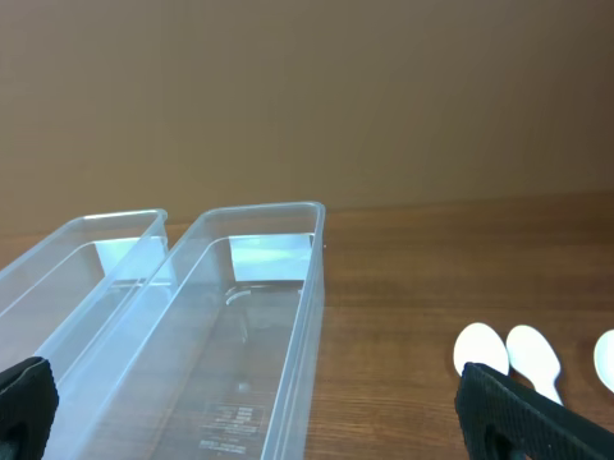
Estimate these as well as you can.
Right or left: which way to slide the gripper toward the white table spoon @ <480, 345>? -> Right
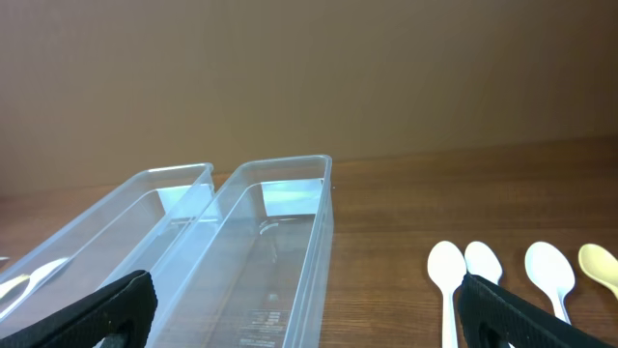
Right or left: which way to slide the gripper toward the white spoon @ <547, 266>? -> Right
